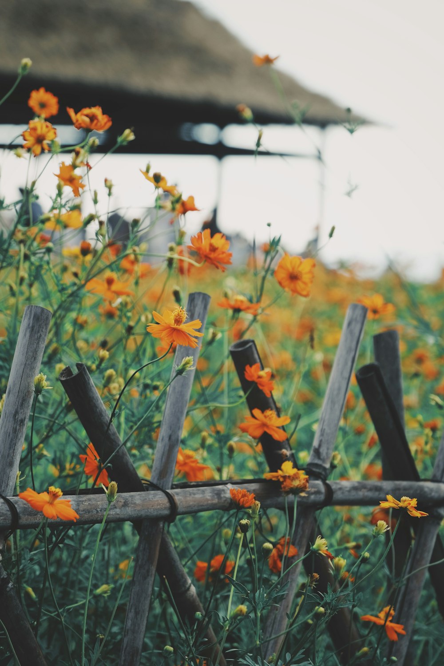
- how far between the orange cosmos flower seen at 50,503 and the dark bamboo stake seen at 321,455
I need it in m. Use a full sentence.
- The estimated distance from the dark bamboo stake seen at 321,455 to the orange cosmos flower seen at 50,503 is 0.351 m.
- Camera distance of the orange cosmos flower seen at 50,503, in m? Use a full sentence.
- From the lens, the orange cosmos flower seen at 50,503 is about 0.725 m away.
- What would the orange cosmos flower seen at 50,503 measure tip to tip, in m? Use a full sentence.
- The length of the orange cosmos flower seen at 50,503 is about 0.053 m.
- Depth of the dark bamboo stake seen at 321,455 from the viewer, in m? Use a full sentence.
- The scene depth at the dark bamboo stake seen at 321,455 is 0.973 m.
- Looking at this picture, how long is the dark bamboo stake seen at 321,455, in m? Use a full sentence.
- The estimate for the length of the dark bamboo stake seen at 321,455 is 0.395 m.
